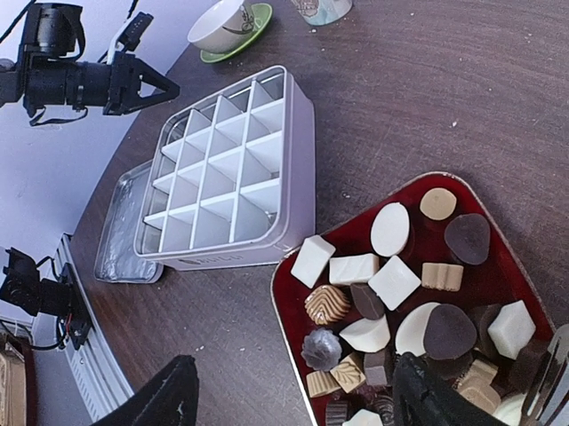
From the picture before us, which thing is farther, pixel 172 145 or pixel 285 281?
pixel 172 145

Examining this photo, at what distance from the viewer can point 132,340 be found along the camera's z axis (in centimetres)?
32.2

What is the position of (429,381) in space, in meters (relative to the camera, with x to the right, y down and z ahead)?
(0.039, 0.048, 0.069)

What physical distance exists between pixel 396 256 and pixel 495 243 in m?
0.069

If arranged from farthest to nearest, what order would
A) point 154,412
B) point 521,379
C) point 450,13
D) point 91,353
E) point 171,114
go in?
point 171,114, point 91,353, point 450,13, point 521,379, point 154,412

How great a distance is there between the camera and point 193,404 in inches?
3.47

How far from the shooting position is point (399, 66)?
0.894 ft

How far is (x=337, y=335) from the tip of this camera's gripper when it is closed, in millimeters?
114

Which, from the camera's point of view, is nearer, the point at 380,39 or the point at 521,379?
the point at 521,379

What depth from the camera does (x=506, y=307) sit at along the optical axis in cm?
14.2

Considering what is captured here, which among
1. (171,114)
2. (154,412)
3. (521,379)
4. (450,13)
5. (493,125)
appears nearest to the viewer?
(154,412)

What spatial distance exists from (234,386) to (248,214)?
155mm

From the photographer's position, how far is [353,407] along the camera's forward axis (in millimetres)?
179

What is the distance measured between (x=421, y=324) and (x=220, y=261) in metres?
0.178

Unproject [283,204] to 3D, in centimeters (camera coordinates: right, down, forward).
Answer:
(-0.4, -0.5, 21.4)

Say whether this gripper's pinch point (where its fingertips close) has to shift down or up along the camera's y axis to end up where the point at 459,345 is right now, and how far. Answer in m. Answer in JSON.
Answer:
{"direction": "down", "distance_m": 0.021}

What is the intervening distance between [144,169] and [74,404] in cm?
42.7

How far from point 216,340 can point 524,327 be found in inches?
9.88

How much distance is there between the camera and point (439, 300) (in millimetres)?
177

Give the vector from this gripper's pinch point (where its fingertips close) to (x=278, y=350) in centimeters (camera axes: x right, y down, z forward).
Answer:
(-1.0, 5.9, 13.7)

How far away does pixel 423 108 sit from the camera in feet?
0.795

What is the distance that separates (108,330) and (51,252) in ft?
1.220

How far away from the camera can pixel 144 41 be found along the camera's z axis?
1.824 ft

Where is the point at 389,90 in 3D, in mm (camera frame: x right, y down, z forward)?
(98, -118, 268)

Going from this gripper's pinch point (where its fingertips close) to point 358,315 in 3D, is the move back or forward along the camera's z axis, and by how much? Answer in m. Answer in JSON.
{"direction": "forward", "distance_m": 0.114}

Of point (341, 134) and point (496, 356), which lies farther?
point (341, 134)

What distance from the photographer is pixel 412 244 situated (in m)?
0.201
